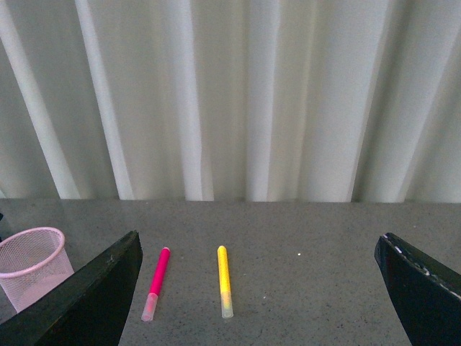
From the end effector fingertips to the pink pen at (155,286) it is 0.378 m.
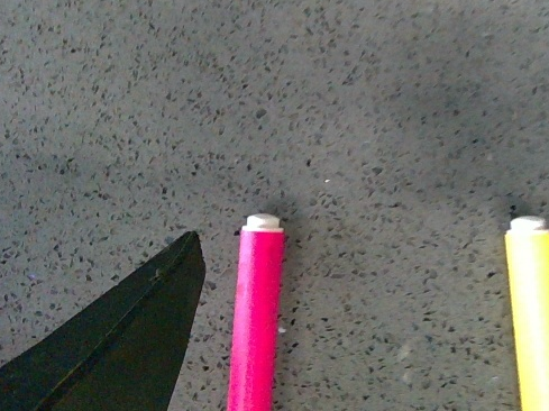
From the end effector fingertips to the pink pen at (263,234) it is 0.067 m.
